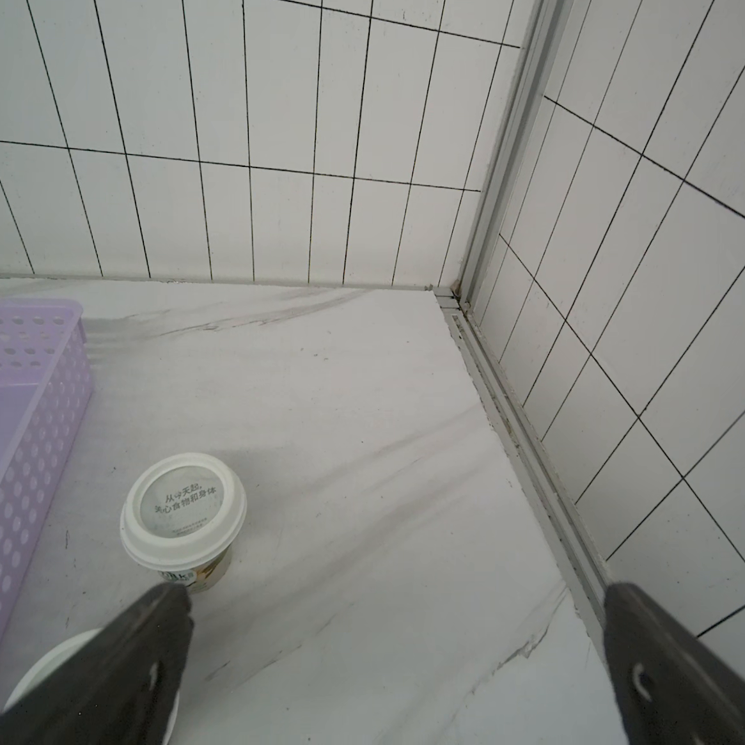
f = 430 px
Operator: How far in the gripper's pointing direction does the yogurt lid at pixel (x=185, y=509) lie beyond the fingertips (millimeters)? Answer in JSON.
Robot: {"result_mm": 145}
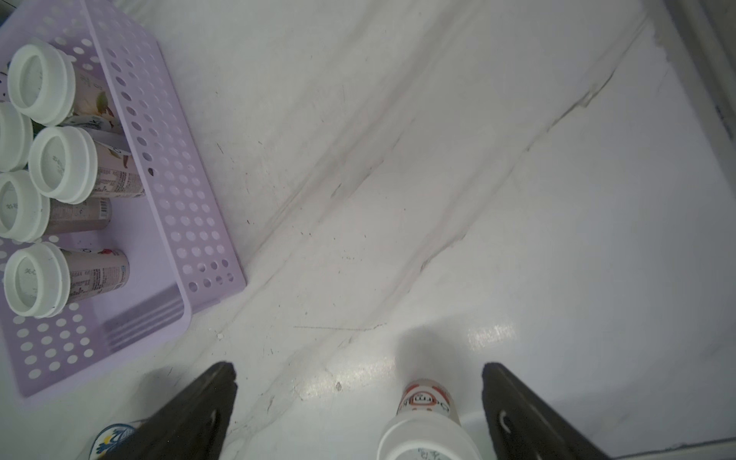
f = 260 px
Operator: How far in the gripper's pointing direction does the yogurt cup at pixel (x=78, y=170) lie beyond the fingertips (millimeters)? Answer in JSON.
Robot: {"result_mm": 173}
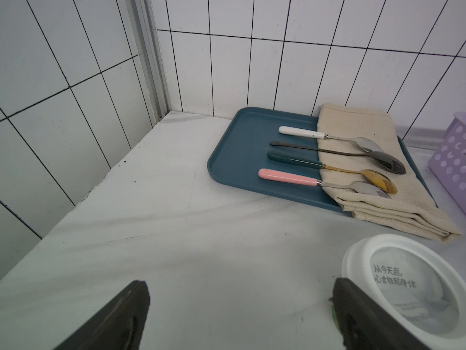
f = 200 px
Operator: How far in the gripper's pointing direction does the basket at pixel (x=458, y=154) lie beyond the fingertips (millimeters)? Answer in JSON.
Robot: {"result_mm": 206}
